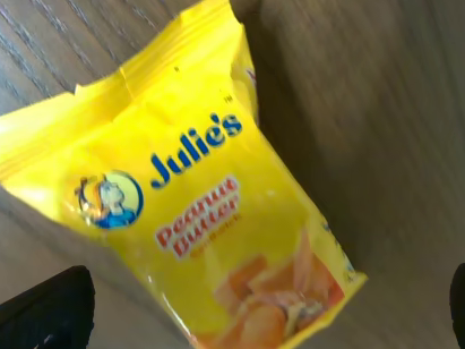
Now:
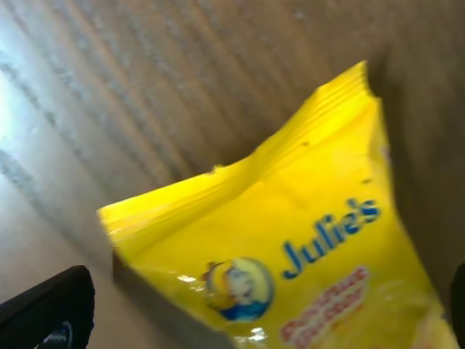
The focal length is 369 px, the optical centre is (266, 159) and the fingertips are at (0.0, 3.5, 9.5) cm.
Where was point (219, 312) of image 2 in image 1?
[93, 223]
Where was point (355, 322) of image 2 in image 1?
[234, 230]
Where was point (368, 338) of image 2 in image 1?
[249, 245]
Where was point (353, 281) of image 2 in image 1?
[224, 191]
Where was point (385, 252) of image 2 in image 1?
[251, 163]
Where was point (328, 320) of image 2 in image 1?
[205, 227]
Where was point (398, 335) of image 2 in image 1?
[280, 243]
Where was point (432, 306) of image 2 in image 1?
[311, 216]
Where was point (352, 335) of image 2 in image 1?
[232, 243]
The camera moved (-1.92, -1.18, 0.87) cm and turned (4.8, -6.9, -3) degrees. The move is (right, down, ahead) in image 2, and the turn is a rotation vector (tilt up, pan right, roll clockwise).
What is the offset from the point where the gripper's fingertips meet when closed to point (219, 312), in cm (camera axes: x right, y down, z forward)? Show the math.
Match in image 1: (93, 223)
Lens distortion: small
Without the rotation = (93, 223) rotated by (-4.8, 6.9, 3) degrees = (138, 244)
Parallax in x = 138 - 219 = -81 px
Pixels from centre = 138 - 266 = -128 px
Depth = (focal length * move right - pixels from centre * move ahead) / parallax = (369 * (-1.92) - (-128) * 0.87) / (-81) = (-708.48 - (-111.36)) / (-81) = -597.12 / (-81) = 7.4 cm
Right of the camera = (x - centre x) * depth / focal length = (219 - 266) * 7.4 / 369 = -0.9 cm
Down from the camera = (y - centre y) * depth / focal length = (312 - 159) * 7.4 / 369 = 3.1 cm
Offset = (right, down, depth) - fingertips = (-0.9, 3.1, 7.4) - (0.0, 3.5, 9.5) = (-0.9, -0.4, -2.1) cm
Between the fingers? maybe
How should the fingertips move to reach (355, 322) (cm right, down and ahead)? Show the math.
Match in image 1: (234, 230)
Lens distortion: small
Without the rotation = (234, 230) rotated by (-4.8, 6.9, 3) degrees = (274, 262)
Parallax in x = 274 - 355 = -81 px
Pixels from centre = 274 - 266 = 8 px
Depth = (focal length * move right - pixels from centre * move ahead) / parallax = (369 * (-1.92) - 8 * 0.87) / (-81) = (-708.48 - 6.96) / (-81) = -715.44 / (-81) = 8.8 cm
Right of the camera = (x - centre x) * depth / focal length = (355 - 266) * 8.8 / 369 = 2.1 cm
Down from the camera = (y - centre y) * depth / focal length = (322 - 159) * 8.8 / 369 = 3.9 cm
Offset = (right, down, depth) - fingertips = (2.1, 3.9, 8.8) - (0.0, 3.5, 9.5) = (2.1, 0.4, -0.7) cm
Between the fingers? maybe
